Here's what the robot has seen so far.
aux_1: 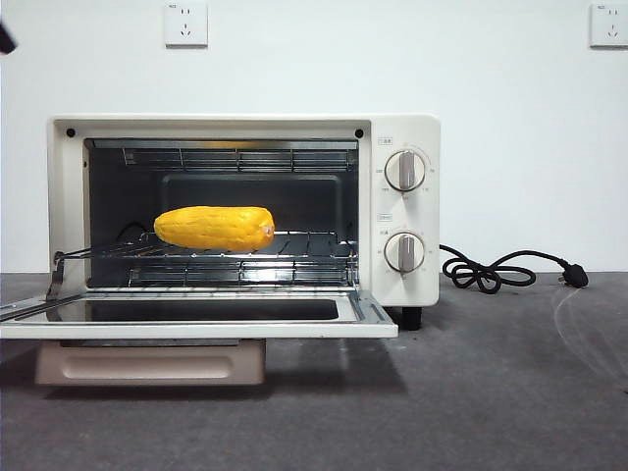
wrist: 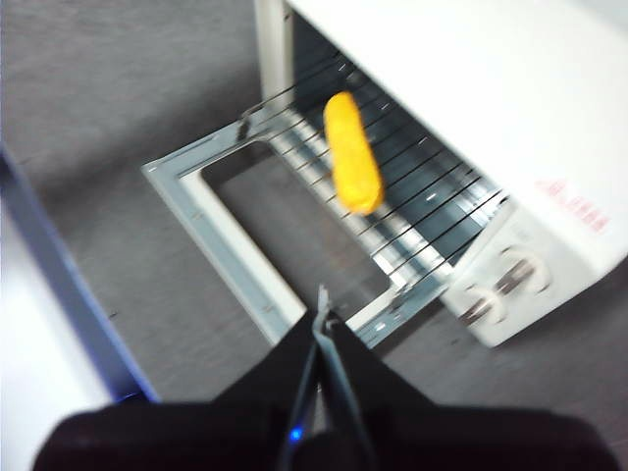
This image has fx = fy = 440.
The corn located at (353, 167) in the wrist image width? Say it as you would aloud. Four centimetres
